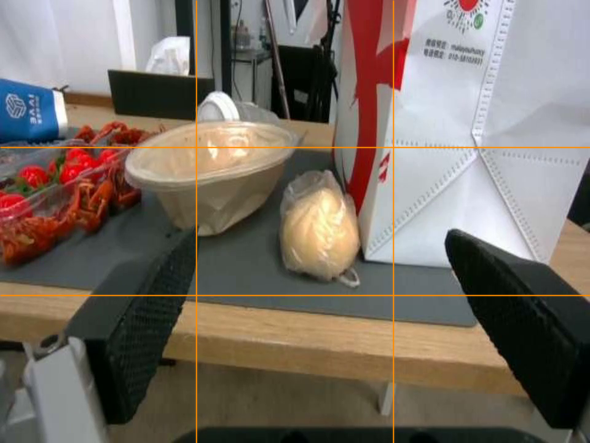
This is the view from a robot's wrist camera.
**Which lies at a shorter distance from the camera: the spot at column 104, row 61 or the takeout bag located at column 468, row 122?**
takeout bag located at column 468, row 122

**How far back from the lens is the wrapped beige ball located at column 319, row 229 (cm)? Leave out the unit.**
26.8

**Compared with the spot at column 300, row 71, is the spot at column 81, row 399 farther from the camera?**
No

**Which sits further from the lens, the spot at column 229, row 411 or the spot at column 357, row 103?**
spot at column 229, row 411

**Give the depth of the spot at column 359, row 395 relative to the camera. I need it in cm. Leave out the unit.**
111.2

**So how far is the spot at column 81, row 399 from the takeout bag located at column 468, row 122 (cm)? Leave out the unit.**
29.0

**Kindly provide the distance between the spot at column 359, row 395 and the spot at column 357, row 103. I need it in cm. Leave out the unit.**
99.4

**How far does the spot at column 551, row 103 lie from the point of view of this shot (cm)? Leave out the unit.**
24.7

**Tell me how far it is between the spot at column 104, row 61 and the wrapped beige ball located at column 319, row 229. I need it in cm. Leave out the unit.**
78.9

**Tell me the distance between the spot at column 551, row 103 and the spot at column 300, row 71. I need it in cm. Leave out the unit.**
262.3

